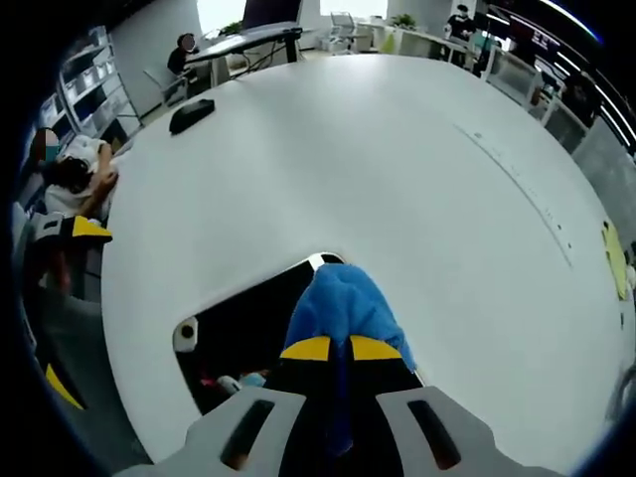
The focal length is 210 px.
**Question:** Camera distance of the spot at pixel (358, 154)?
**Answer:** 0.212 meters

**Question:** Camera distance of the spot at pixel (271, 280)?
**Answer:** 0.146 meters

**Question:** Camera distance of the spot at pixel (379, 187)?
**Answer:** 0.190 meters

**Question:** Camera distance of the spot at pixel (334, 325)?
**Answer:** 0.109 meters

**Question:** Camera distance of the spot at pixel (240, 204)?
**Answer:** 0.183 meters

